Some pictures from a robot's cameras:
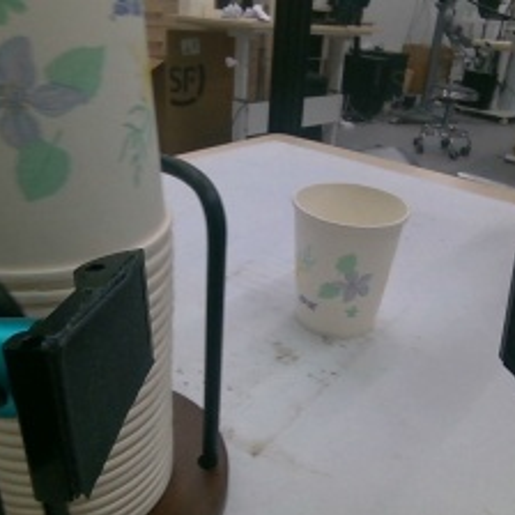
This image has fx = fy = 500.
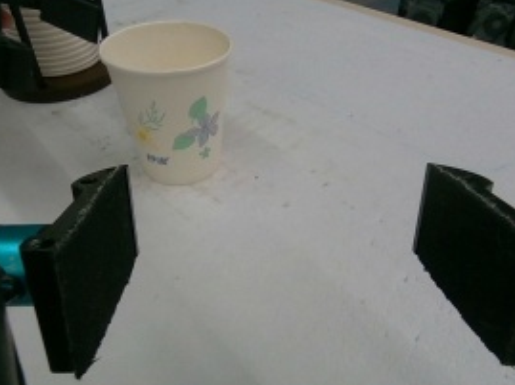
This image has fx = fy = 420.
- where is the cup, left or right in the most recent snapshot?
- Left
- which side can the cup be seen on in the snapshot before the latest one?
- Right
